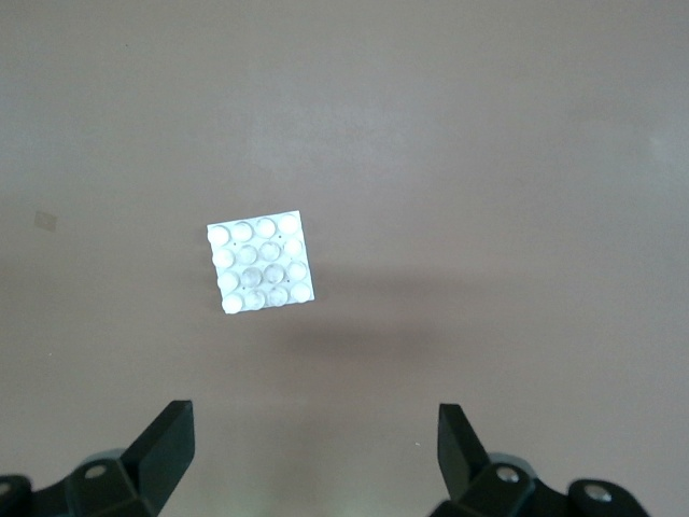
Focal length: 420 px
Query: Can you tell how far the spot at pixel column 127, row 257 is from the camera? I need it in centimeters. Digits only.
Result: 58.1
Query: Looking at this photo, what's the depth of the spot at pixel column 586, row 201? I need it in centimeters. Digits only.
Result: 57.6
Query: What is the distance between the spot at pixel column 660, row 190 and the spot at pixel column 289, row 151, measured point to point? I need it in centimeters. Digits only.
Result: 51.7
